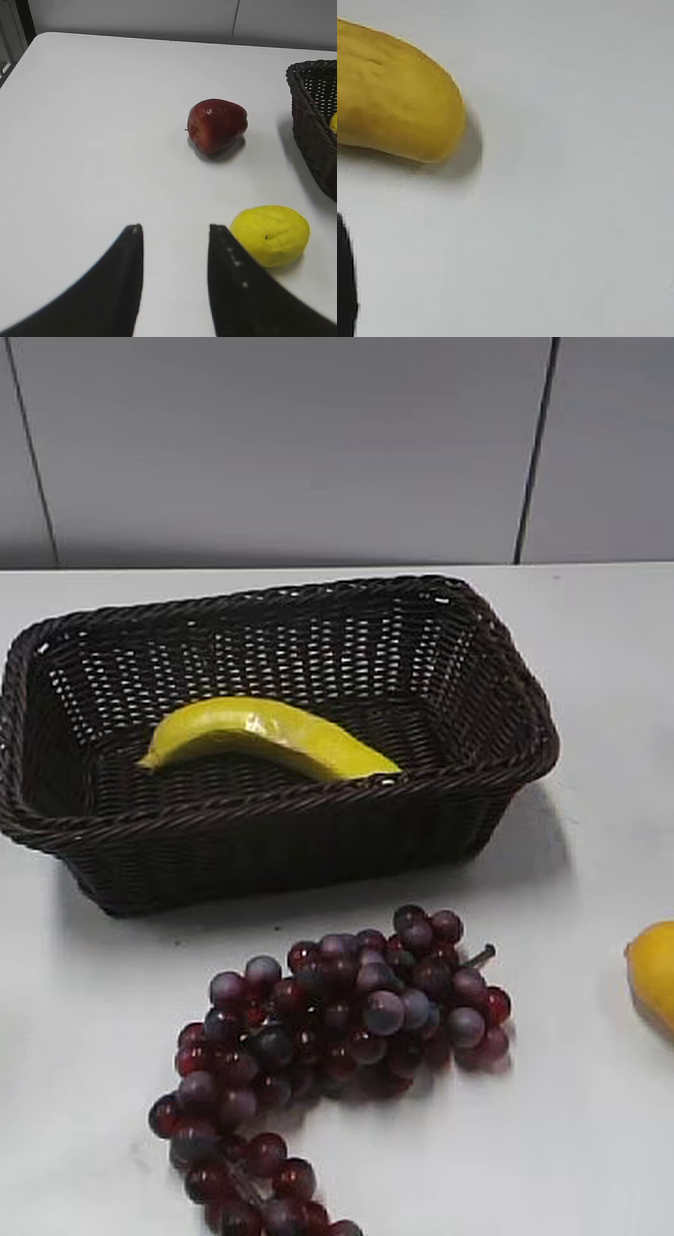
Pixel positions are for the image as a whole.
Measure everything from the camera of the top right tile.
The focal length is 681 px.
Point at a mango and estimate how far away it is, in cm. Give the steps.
Position in the image: (354, 88)
Edge pixels: (345, 145), (371, 28)
Size in pixels = √((371 - 345)² + (145 - 28)²) = 120 px
Physical size ≈ 5.8 cm
Distance = focal length · physical size / size in pixels = 681 · 5.8 / 120 = 32.9 cm
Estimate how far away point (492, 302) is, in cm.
31.9
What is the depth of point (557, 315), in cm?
31.7
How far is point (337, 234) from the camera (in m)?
0.11
